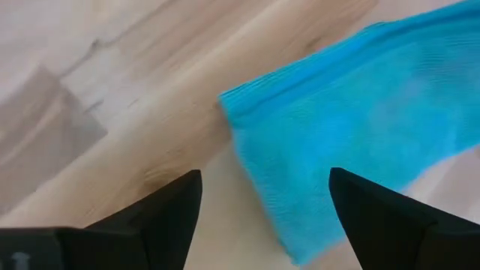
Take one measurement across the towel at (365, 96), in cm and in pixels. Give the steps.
Real span ≈ 10.9 cm
Edge pixels: (341, 42), (406, 184)
Apparent span = √((406 − 341)² + (184 − 42)²) = 156 px
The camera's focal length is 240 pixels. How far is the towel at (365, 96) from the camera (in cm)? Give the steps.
Distance from the camera = focal length × real span ÷ apparent span = 240 × 10.9 ÷ 156 = 16.8 cm
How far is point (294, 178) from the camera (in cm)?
14.3
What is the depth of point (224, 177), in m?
0.134
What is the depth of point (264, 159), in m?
0.139
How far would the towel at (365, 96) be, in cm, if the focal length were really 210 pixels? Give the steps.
Distance from the camera = focal length × real span ÷ apparent span = 210 × 10.9 ÷ 156 = 14.7 cm
